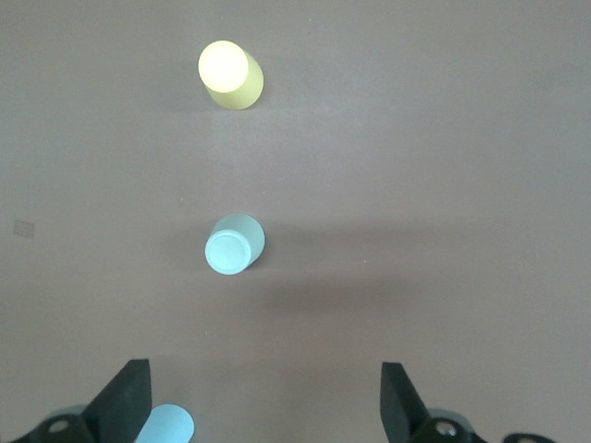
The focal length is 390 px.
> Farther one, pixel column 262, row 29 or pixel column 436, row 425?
pixel column 262, row 29
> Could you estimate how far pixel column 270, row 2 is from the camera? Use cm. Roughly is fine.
51
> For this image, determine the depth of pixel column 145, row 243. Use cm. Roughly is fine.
56
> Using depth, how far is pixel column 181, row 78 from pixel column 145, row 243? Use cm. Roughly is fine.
24
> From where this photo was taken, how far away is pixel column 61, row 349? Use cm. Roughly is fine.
59
